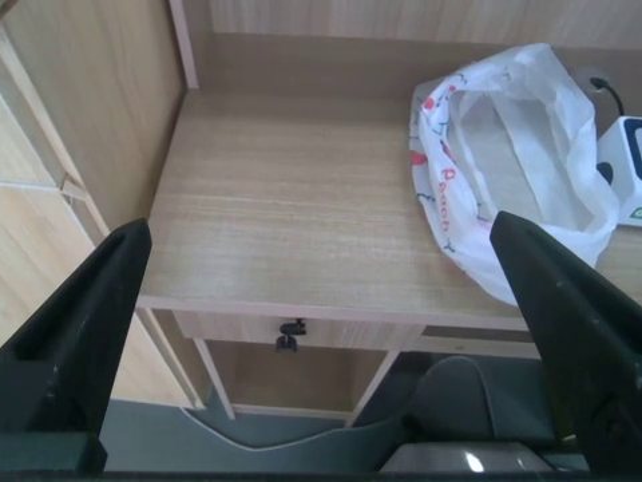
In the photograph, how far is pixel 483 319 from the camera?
0.455 m

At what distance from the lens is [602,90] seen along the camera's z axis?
2.222 feet

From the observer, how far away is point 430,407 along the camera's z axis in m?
1.082

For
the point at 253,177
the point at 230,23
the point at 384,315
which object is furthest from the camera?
the point at 230,23

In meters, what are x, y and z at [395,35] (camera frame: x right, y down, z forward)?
(0.110, -0.314, 0.705)

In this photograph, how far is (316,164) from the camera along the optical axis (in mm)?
548

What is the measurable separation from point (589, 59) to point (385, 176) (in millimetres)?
418

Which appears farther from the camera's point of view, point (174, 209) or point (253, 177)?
point (253, 177)

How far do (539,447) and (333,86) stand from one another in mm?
941

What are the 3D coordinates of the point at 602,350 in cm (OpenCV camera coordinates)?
(5.3, 2.1, 9.1)

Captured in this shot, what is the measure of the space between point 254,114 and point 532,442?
38.38 inches

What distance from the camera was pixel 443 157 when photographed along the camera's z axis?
1.556ft

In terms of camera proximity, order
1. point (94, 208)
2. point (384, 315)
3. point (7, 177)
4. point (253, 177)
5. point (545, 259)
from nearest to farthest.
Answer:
point (545, 259) < point (7, 177) < point (94, 208) < point (384, 315) < point (253, 177)

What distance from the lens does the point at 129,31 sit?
1.416 ft

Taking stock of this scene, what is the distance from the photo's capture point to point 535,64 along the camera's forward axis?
1.944 ft

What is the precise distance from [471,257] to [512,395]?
2.751 ft

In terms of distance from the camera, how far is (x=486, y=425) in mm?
1073

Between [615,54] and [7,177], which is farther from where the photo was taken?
[615,54]

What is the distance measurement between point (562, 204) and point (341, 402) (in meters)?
0.630

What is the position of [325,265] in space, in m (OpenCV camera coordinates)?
(0.002, 0.027, 0.466)

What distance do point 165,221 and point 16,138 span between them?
183 millimetres

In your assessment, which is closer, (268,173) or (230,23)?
(268,173)

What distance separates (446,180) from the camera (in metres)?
0.448
